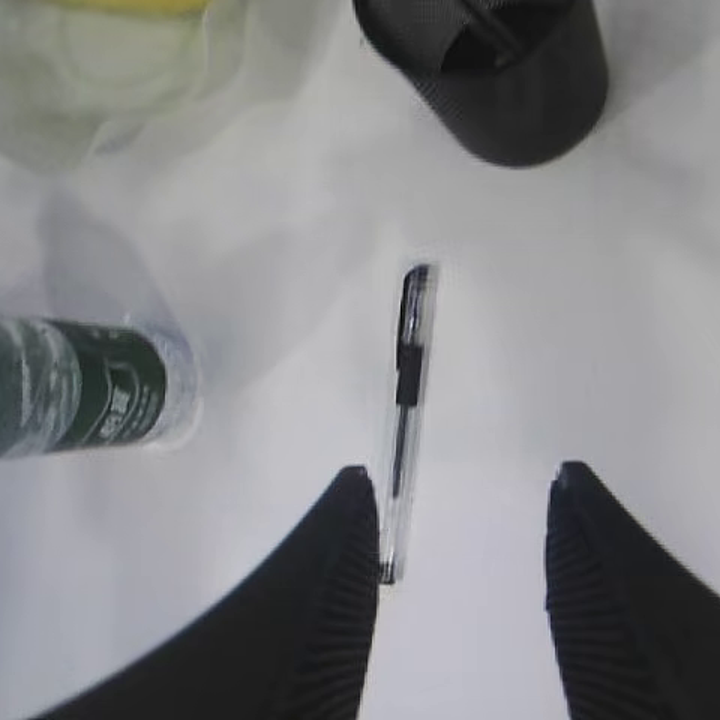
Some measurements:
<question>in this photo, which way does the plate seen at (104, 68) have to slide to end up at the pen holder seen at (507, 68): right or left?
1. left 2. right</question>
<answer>2</answer>
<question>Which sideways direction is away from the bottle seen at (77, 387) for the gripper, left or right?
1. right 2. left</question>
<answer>1</answer>
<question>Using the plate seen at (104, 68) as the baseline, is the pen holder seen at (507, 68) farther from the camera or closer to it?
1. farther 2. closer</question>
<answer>2</answer>
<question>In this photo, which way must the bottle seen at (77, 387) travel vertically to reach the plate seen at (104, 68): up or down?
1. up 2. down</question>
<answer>1</answer>
